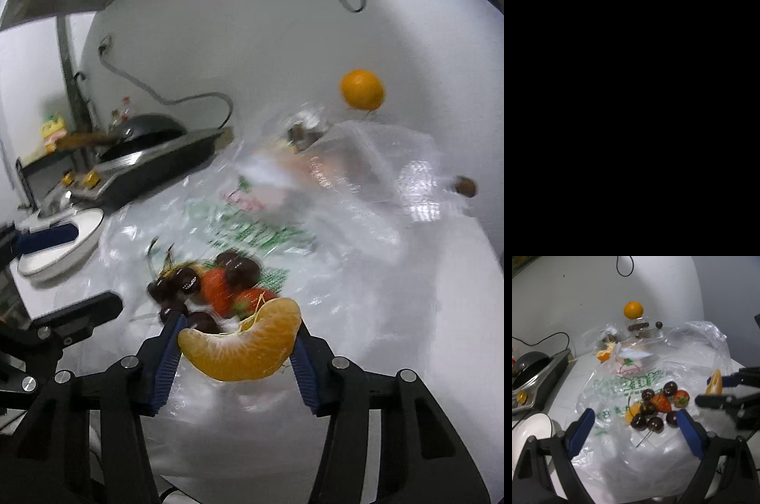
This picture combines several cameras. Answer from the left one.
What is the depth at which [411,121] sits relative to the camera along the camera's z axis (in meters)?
0.431

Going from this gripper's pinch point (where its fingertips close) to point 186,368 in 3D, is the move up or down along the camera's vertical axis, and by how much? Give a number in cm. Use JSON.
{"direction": "down", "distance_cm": 4.6}

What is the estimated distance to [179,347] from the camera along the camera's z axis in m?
0.098

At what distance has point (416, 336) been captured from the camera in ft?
0.480

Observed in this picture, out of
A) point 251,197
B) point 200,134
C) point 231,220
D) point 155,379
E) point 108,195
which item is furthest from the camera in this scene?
point 200,134

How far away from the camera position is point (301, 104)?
0.546 m

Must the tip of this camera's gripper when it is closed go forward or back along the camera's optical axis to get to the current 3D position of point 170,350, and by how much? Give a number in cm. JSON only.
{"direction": "back", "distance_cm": 4.3}

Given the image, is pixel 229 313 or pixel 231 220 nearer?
pixel 229 313

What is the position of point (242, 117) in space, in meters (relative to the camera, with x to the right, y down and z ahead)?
(-0.024, -0.410, 0.643)

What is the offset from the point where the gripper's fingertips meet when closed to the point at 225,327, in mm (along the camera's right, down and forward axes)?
(-12, 22, 53)

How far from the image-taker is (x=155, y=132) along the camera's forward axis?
0.551 metres

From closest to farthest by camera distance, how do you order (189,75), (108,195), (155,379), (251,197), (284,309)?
(155,379)
(284,309)
(251,197)
(108,195)
(189,75)

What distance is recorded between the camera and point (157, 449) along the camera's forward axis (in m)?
0.102

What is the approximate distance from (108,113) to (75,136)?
29.12 inches

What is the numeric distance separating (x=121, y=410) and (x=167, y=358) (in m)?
0.033

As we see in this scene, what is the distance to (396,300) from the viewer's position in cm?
17.1

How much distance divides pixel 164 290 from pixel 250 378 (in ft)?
0.409

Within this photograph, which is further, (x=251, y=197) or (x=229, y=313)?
(x=251, y=197)

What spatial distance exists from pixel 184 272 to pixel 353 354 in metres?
0.147

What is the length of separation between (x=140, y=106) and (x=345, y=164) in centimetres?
96.1

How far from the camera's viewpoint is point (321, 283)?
0.653 ft

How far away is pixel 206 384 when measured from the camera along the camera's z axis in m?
0.142

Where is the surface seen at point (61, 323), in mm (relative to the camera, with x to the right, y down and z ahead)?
(-91, 35, 85)

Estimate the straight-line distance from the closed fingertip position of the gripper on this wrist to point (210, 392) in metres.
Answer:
0.059

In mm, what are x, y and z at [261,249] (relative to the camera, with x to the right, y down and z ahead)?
(10, -3, 260)

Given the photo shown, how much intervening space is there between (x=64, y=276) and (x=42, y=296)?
0.046 meters

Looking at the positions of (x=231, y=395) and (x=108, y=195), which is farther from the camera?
(x=108, y=195)
